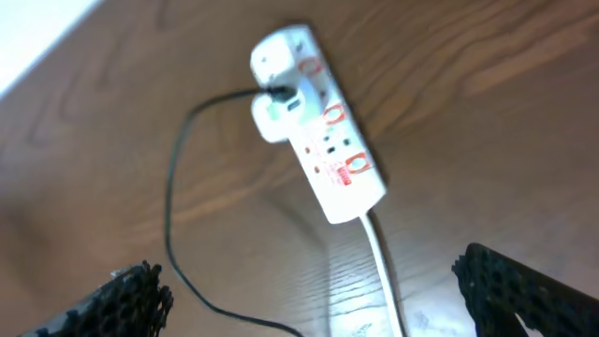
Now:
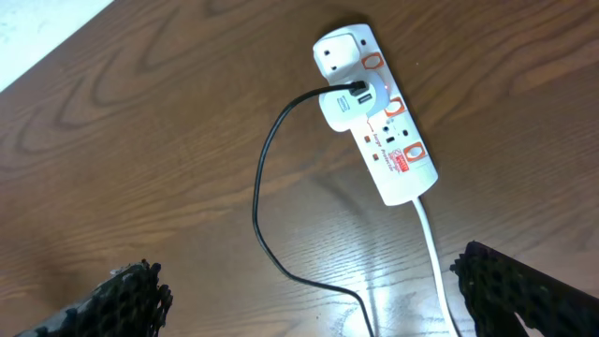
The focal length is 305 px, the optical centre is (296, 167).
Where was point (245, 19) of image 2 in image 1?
[193, 31]
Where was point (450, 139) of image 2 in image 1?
[400, 148]
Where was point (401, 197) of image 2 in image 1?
[346, 214]
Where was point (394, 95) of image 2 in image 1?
[334, 102]
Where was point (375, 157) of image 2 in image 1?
[316, 170]
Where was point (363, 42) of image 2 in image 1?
[300, 46]
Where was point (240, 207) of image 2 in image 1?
[192, 222]
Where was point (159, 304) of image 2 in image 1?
on the gripper
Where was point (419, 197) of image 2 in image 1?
[368, 213]
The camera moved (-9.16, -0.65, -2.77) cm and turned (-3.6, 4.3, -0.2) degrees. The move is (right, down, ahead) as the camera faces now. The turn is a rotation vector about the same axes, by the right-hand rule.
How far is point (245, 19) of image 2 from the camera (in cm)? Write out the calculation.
Match in image 1: (193, 31)
Lens distortion: small
Corrected for the turn = (193, 31) rotated by (3.6, -4.3, 0.2) degrees = (164, 2)
Shift in x = 164 − 245 = -81 px
Pixels from centre = 164 − 296 = -132 px
Depth = (focal length × move right − pixels from centre × move ahead) / shift = (305 × (-9.16) − (-132) × (-2.77)) / (-81) = (-2793.8 − 365.64) / (-81) = -3159.44 / (-81) = 39.0 cm
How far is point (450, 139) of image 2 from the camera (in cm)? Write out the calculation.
Match in image 1: (400, 148)
Lens distortion: small
Corrected for the turn = (400, 148) rotated by (3.6, -4.3, 0.2) degrees = (376, 130)
Shift in x = 376 − 450 = -74 px
Pixels from centre = 376 − 296 = 80 px
Depth = (focal length × move right − pixels from centre × move ahead) / shift = (305 × (-9.16) − 80 × (-2.77)) / (-74) = (-2793.8 − (-221.6)) / (-74) = -2572.2 / (-74) = 34.8 cm
